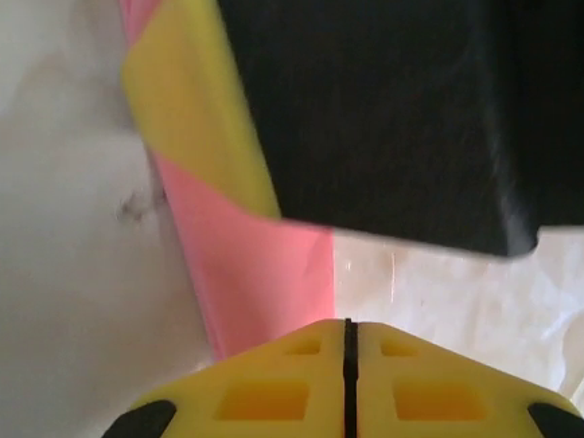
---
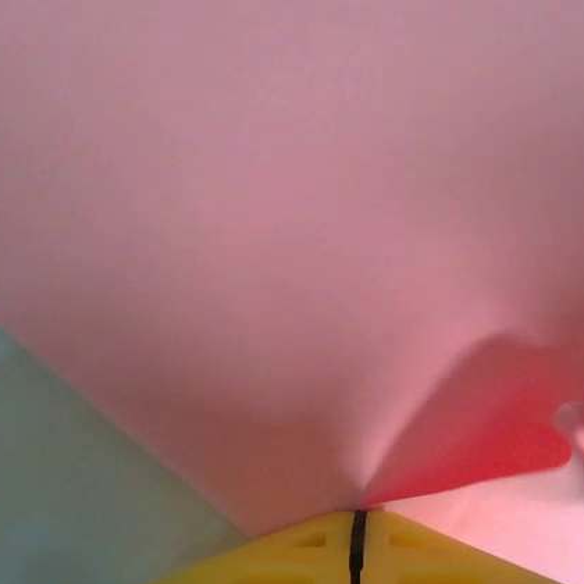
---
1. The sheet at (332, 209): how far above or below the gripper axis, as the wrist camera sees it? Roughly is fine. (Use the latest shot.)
2 in up
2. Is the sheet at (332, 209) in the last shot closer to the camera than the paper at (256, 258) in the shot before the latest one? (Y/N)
Y
